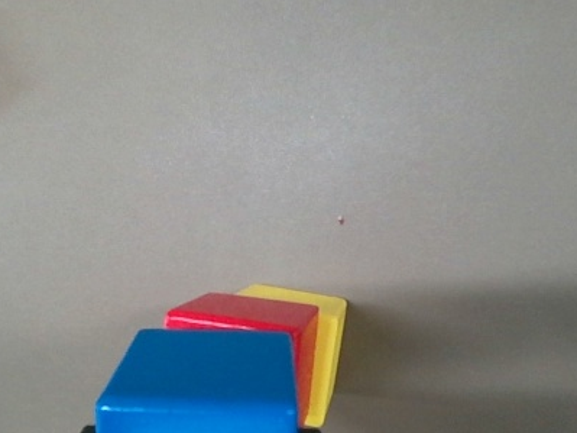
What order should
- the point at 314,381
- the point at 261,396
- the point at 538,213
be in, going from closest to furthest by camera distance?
the point at 261,396
the point at 314,381
the point at 538,213

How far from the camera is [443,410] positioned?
0.275 metres

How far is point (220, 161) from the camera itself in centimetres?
29.2

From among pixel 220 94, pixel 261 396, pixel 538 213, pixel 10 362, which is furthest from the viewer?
pixel 10 362

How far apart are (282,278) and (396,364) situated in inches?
2.79

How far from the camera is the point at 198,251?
0.295 metres

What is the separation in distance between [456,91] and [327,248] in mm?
95

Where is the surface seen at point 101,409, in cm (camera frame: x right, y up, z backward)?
(-4.6, -4.7, -13.0)

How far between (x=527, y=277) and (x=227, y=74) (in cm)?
17.6

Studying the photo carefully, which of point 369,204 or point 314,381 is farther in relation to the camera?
point 369,204

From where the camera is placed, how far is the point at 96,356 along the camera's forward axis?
30.8 cm

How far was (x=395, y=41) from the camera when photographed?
277 millimetres

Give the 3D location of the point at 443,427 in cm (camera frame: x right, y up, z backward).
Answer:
(7.6, -10.4, -27.5)

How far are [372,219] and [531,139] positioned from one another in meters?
0.079

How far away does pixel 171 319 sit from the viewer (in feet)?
0.647

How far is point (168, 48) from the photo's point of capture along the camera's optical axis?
0.297m

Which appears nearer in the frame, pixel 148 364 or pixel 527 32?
pixel 148 364

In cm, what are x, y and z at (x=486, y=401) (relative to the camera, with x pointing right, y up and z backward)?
(9.5, -8.9, -27.1)

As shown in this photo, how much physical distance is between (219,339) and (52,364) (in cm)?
19.2

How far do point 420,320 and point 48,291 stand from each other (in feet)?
0.677

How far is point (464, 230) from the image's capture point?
0.272 metres

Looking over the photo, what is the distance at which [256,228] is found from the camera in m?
0.290
